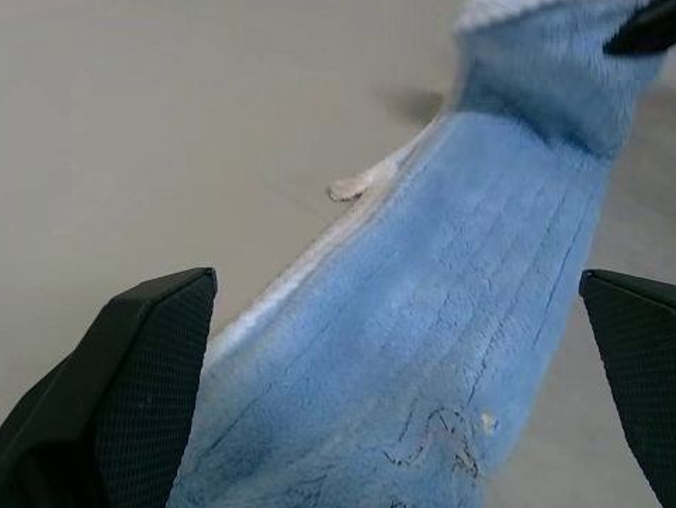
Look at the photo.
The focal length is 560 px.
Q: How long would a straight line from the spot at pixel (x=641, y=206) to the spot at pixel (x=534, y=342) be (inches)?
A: 5.4in
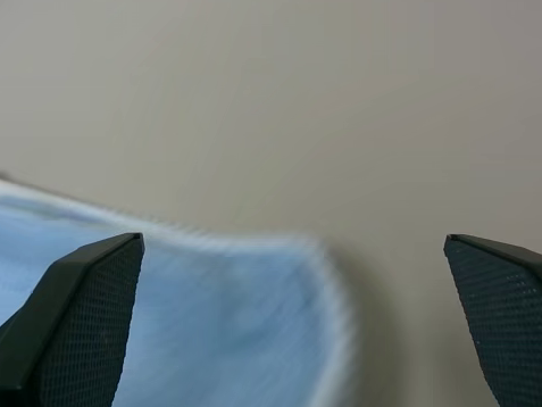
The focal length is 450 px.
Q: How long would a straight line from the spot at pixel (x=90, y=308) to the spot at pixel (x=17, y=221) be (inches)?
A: 7.7in
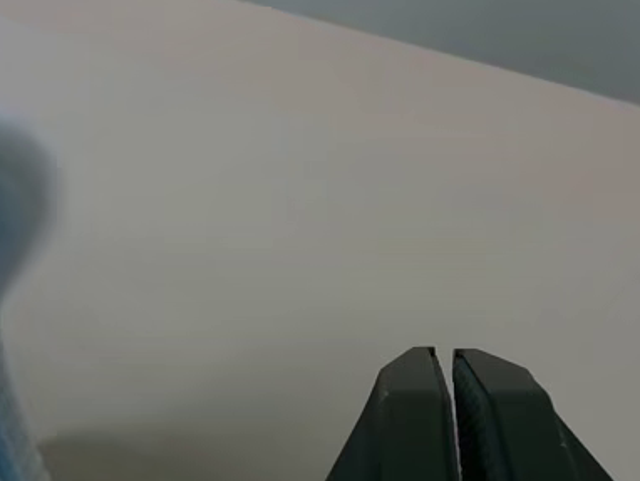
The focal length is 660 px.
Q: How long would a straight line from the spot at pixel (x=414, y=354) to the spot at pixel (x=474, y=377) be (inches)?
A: 0.4in
